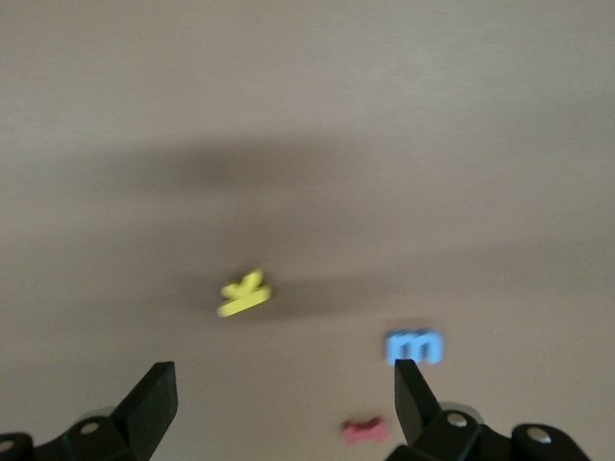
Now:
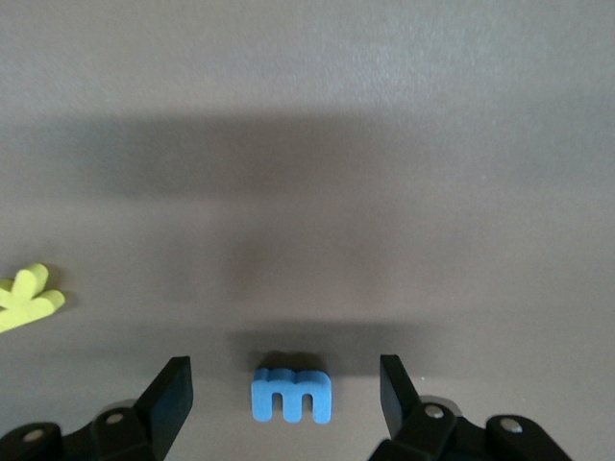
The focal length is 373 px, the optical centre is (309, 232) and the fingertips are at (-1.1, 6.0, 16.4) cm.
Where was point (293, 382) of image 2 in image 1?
[416, 336]
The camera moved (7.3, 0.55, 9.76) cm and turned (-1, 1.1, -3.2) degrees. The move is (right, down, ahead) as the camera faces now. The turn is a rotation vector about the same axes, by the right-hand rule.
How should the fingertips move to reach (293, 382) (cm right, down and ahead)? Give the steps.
Same point in image 1: (416, 336)
Lens distortion: small
Corrected for the turn = (416, 336) rotated by (1, -1.1, 3.2) degrees = (402, 334)
Shift in x = 402 − 293 = 109 px
Pixels from centre = 402 − 309 = 93 px
Depth = (focal length × move right − pixels from centre × move ahead) ÷ shift = (373 × 7.3 − 93 × 9.76) ÷ 109 = (2722.9 − 907.68) ÷ 109 = 1815.22 ÷ 109 = 16.7 cm
Right of the camera = (x − centre x) × depth ÷ focal length = (293 − 309) × 16.7 ÷ 373 = -0.7 cm
Down from the camera = (y − centre y) × depth ÷ focal length = (382 − 232) × 16.7 ÷ 373 = 6.7 cm
From the fingertips = (right, down, depth) − fingertips = (-0.7, 6.7, 16.7) − (-1.1, 6.0, 16.4) = (0.4, 0.7, 0.3) cm
Between the fingers? yes
